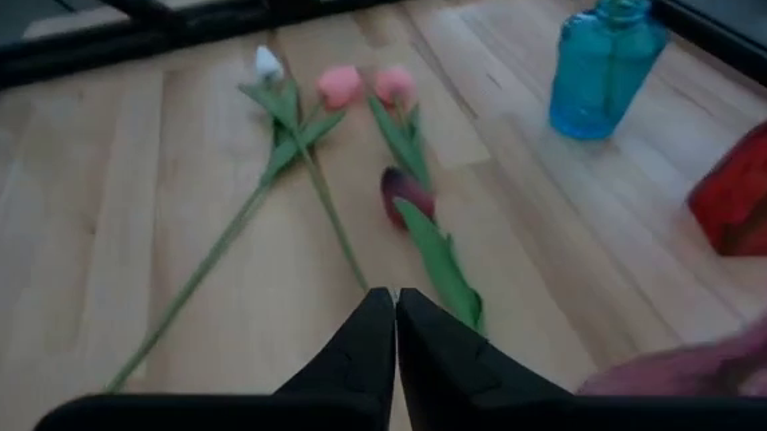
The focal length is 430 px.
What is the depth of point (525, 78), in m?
0.406
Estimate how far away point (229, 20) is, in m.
0.506
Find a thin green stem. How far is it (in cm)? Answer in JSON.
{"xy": [234, 228], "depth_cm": 32.2}
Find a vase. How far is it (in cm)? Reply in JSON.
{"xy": [612, 43], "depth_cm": 29.3}
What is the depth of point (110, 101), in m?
0.452
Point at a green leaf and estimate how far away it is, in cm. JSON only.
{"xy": [461, 297], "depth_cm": 25.3}
